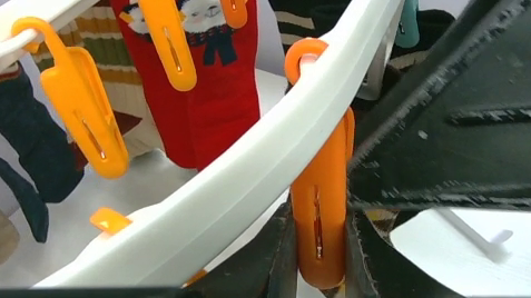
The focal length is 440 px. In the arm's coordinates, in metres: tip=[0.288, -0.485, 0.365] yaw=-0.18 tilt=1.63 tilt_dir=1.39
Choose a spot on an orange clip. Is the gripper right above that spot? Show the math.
Orange clip: at (72, 86)
Going straight down, the gripper lands at: (320, 214)
Offset right in the image ~ -0.088 m
Offset up in the image ~ 0.038 m
Image right, in the arm's axes = (cos(yaw), sin(yaw)) = (cos(-0.18), sin(-0.18)) = (0.984, -0.179)
Image up, in the arm's axes = (-sin(yaw), cos(yaw)) = (0.179, 0.984)
Move = offset right * image right + offset up * image up = -0.088 * (0.984, -0.179) + 0.038 * (0.179, 0.984) = (-0.080, 0.053) m
New position = tip + move = (0.288, -0.485) + (-0.080, 0.053) = (0.208, -0.432) m
Length of the move = sqrt((-0.080)**2 + 0.053**2) = 0.096 m
Lined up (within 0.02 m)? 0.096 >= 0.02, so no
